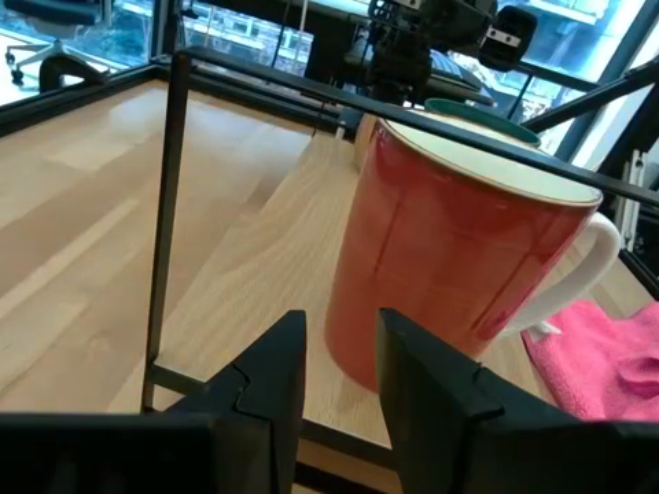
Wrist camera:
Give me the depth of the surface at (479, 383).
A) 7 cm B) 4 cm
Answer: A) 7 cm
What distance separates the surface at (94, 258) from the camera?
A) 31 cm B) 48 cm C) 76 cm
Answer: A) 31 cm
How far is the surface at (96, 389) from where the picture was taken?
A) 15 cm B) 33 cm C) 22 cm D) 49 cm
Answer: C) 22 cm
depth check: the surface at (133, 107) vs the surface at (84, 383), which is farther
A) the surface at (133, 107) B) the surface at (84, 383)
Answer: A) the surface at (133, 107)
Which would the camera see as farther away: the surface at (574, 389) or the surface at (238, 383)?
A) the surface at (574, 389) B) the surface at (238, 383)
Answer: A) the surface at (574, 389)
